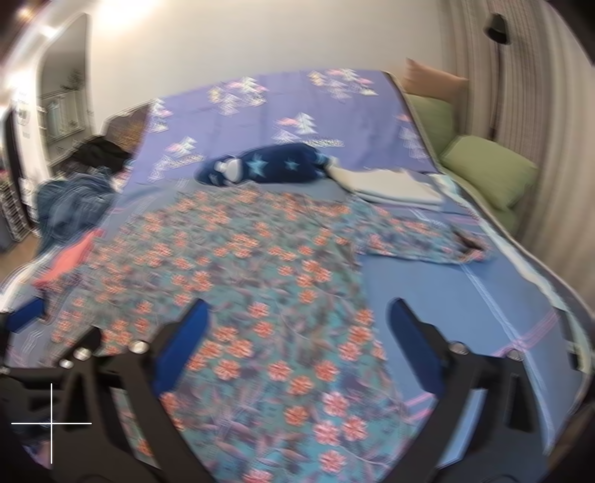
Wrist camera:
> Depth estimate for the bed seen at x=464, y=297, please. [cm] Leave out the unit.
22.2
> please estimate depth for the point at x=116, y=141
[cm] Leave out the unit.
104.4
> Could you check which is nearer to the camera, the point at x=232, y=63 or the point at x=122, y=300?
point at x=122, y=300
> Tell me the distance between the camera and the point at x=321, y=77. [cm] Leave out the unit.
108.9
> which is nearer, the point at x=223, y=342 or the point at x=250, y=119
point at x=223, y=342
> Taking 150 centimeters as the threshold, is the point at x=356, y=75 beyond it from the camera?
no
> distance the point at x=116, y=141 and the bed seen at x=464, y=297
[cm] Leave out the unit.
175.5
